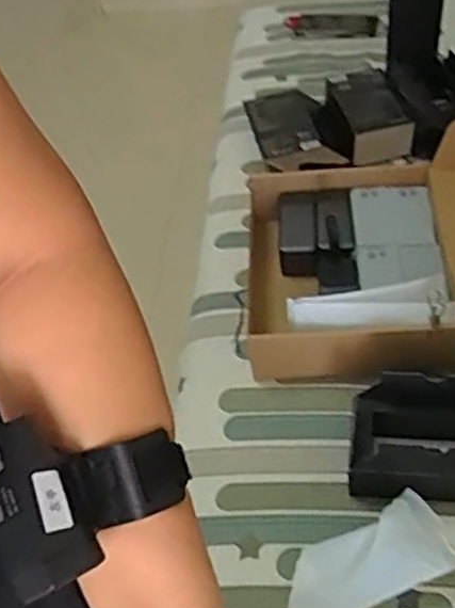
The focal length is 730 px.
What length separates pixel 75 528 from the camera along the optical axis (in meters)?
0.30

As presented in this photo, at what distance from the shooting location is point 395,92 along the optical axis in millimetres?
1235

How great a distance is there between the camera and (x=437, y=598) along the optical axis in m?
0.71

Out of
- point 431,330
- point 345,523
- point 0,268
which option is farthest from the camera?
point 431,330

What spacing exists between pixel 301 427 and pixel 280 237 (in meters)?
0.32

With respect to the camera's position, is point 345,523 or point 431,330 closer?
point 345,523

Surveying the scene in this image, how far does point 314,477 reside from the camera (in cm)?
83.2

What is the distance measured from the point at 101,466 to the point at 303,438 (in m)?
0.57

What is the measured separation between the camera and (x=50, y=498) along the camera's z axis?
11.82 inches

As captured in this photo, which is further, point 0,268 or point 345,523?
point 345,523

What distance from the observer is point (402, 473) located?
74.8 centimetres

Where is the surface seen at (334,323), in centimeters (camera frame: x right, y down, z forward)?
(13.1, 2.5, 88.5)

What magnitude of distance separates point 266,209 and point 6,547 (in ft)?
2.93

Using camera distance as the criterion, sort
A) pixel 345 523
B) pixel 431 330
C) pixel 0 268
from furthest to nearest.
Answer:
pixel 431 330, pixel 345 523, pixel 0 268

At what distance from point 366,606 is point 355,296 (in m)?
0.38

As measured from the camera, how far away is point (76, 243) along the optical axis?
13.29 inches

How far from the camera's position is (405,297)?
877 millimetres

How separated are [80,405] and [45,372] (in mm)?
21

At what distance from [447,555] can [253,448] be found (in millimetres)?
277

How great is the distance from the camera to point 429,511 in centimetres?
74.8

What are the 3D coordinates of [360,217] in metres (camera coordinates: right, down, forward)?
(0.200, -0.128, 1.086)

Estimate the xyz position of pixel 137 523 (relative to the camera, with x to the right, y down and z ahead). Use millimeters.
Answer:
(-39, 97, 323)
